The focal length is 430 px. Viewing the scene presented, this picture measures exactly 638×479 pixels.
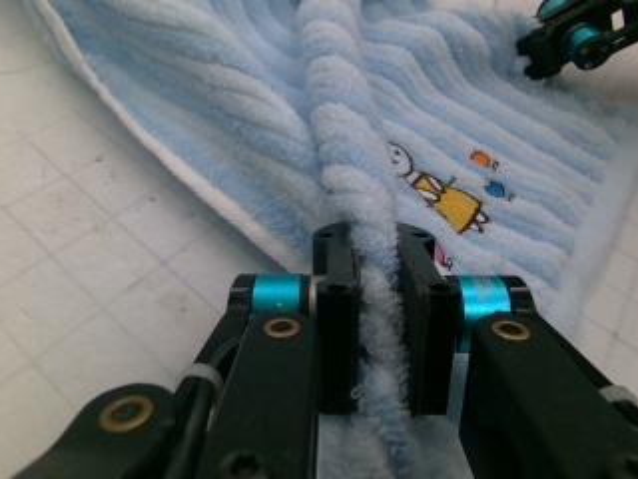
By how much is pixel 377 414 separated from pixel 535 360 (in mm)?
33

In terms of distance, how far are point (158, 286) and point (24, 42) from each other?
133 mm

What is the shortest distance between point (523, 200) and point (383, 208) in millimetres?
85

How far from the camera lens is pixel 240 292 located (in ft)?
0.271

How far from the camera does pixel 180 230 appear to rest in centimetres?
13.6

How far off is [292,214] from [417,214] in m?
0.045

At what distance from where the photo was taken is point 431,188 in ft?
0.518

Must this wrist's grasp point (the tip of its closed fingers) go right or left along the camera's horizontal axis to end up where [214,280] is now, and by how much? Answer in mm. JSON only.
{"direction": "left", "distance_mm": 42}

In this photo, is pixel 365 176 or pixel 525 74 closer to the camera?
pixel 365 176

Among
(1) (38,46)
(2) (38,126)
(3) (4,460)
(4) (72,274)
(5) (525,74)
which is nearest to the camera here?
(3) (4,460)

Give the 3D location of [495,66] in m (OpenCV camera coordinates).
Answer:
(0.087, -0.085, 0.210)

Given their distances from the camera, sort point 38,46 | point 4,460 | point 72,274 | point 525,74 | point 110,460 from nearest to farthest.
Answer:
point 110,460
point 4,460
point 72,274
point 38,46
point 525,74

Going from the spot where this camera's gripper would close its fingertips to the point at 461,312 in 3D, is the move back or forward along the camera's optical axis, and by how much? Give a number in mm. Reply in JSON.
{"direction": "back", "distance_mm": 36}

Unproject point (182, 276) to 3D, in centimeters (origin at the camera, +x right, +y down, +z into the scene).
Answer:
(-4.0, 1.1, 12.6)

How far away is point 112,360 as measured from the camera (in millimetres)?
110

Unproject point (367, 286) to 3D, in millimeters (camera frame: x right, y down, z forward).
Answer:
(11, 10, 94)

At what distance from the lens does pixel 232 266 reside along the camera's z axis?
0.399 feet

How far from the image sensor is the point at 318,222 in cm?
11.4

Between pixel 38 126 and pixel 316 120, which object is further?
pixel 38 126

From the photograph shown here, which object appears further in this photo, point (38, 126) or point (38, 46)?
point (38, 46)

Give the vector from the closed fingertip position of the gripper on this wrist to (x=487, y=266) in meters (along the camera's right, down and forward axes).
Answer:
(0.040, 0.001, 0.018)

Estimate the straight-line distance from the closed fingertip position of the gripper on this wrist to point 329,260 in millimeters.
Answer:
29

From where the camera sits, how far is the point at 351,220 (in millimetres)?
105

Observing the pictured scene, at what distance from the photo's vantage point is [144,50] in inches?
5.84

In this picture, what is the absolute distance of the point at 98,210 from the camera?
0.135m

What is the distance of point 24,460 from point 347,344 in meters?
0.077
